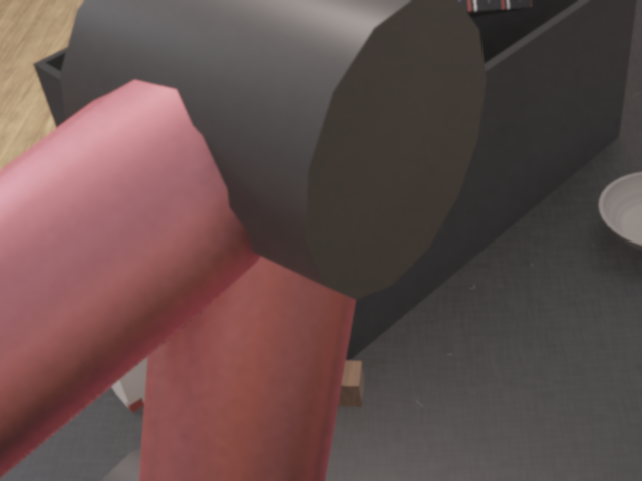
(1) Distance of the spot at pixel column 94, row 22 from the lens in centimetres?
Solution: 26.9 centimetres
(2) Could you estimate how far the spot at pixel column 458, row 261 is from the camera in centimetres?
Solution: 72.6 centimetres
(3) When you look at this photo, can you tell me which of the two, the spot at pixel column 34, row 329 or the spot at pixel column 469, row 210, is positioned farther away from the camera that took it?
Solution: the spot at pixel column 469, row 210
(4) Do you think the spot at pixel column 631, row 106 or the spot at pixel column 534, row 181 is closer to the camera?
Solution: the spot at pixel column 534, row 181
